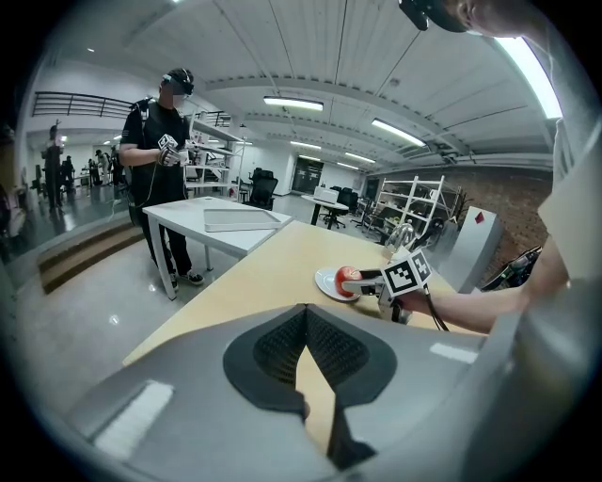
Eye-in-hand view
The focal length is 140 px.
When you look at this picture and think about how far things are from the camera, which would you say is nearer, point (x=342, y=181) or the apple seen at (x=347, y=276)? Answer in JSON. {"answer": "apple seen at (x=347, y=276)"}
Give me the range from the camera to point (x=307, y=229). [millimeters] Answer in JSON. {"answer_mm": 866}
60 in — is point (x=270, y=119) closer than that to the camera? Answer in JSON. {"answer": false}
